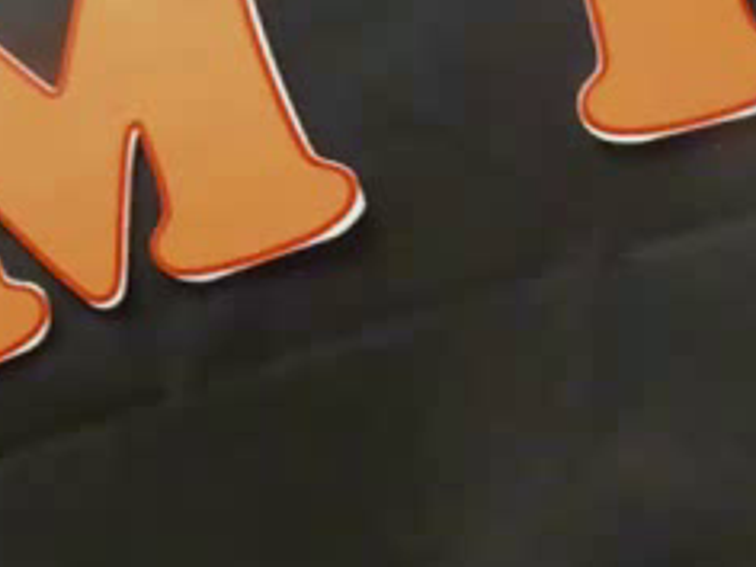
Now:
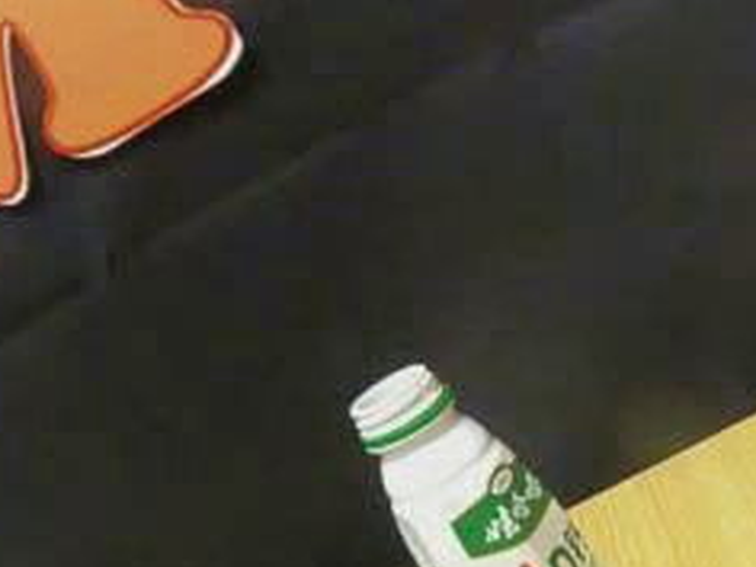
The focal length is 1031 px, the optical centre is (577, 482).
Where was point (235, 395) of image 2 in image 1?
[288, 532]
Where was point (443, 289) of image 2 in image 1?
[504, 469]
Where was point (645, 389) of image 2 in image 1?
out of view
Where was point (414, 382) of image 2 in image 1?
out of view
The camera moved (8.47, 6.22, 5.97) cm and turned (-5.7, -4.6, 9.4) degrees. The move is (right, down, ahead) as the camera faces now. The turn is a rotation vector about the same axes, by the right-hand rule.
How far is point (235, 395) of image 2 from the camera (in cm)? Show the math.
Same point in image 1: (288, 532)
Lens distortion: too large to triangulate
Estimated depth ≈ 67.7 cm
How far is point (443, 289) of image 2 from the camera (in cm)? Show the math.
Same point in image 1: (504, 469)
Lens distortion: too large to triangulate
Estimated depth ≈ 64.6 cm
